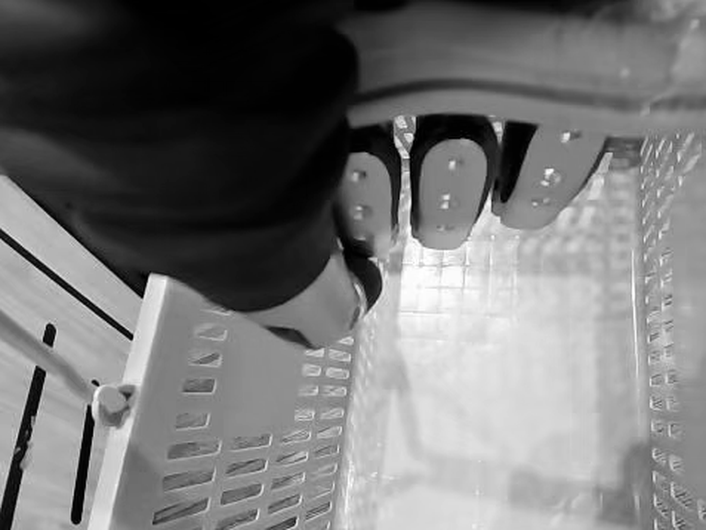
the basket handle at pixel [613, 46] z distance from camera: 0.056 m
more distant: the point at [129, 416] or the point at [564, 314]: The point at [564, 314]
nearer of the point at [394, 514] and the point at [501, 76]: The point at [501, 76]
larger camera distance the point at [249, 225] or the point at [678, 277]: The point at [678, 277]
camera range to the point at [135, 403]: 0.196 m
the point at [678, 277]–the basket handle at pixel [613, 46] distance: 0.200 m
